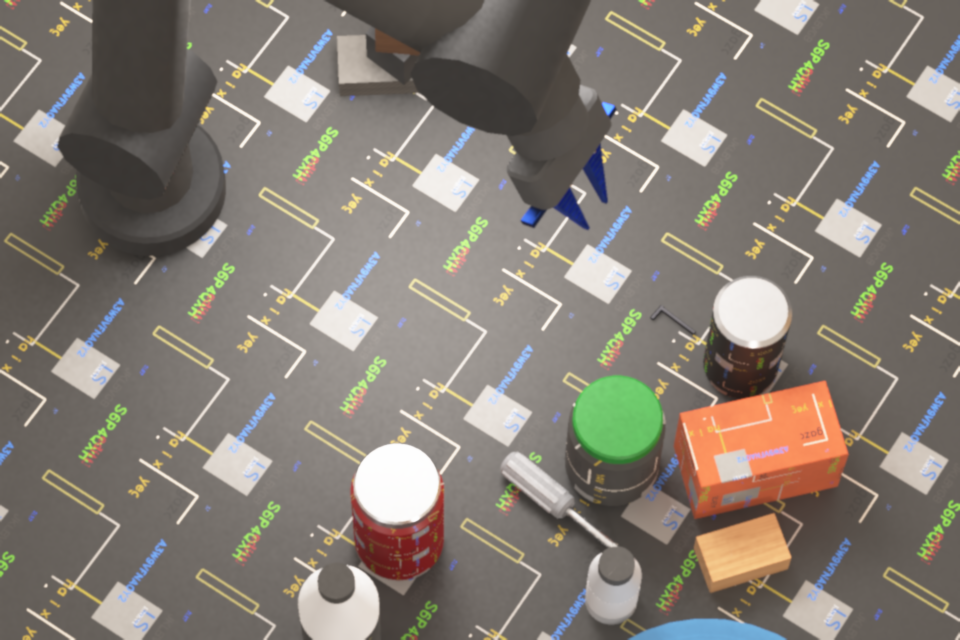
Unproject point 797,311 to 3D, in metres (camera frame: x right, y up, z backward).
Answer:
(0.280, 0.007, -2.720)

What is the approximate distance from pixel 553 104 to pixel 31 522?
648 millimetres

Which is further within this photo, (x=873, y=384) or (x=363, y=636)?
(x=873, y=384)

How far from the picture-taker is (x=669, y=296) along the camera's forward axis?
8.938ft

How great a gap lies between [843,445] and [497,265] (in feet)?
1.18

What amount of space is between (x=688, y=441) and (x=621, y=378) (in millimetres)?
79

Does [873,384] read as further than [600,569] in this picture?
Yes

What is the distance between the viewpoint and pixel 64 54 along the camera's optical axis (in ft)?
9.23

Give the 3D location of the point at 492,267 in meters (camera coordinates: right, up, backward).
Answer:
(0.011, 0.047, -2.734)

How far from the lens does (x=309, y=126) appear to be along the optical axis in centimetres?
278.7

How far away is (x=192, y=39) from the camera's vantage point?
2.82 meters

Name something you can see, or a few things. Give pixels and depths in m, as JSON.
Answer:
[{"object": "block", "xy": [742, 553], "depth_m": 2.599}, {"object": "jar", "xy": [614, 440], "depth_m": 2.550}]

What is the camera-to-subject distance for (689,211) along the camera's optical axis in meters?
2.76

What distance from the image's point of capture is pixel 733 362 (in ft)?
8.58

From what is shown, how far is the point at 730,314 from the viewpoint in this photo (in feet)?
8.48

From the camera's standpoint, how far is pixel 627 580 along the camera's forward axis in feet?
8.29

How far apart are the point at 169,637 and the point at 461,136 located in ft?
1.75
